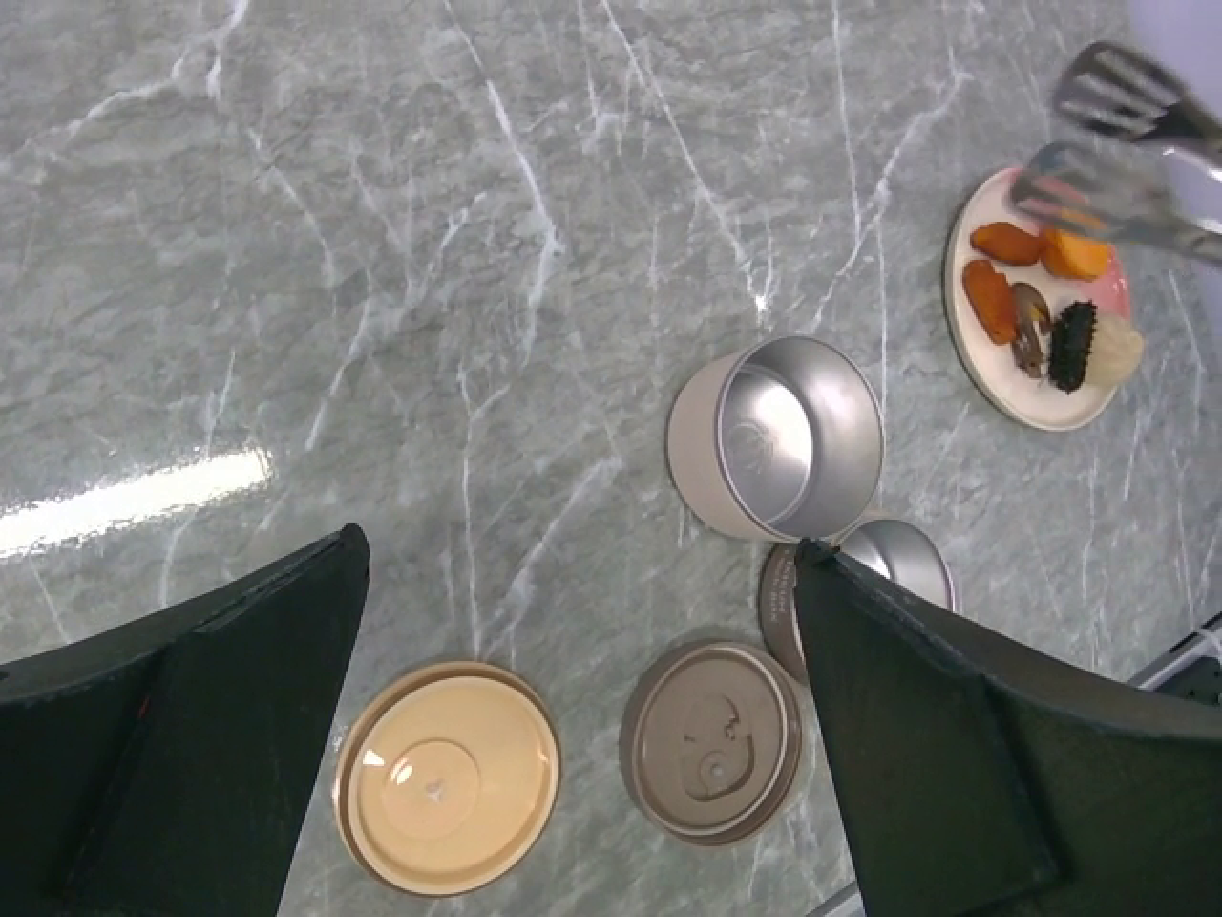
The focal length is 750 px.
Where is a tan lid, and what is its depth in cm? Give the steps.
Position in the image: (447, 778)
Opposite edges: (337, 779), (558, 779)
Apparent span = 558 - 337 = 221 px
Actual span ≈ 11.0 cm
Depth = focal length · actual span / apparent span = 750 · 11.0 / 221 = 37.3 cm
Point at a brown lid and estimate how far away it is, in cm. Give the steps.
Position in the image: (711, 744)
Opposite edges: (711, 642), (711, 845)
Apparent span = 845 - 642 = 203 px
Actual span ≈ 11.6 cm
Depth = focal length · actual span / apparent span = 750 · 11.6 / 203 = 42.9 cm
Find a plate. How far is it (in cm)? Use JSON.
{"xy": [1028, 400], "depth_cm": 57.1}
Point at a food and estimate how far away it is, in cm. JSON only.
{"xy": [999, 239], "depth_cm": 55.4}
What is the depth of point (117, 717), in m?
0.075
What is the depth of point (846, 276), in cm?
51.5
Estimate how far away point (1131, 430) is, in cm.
63.7
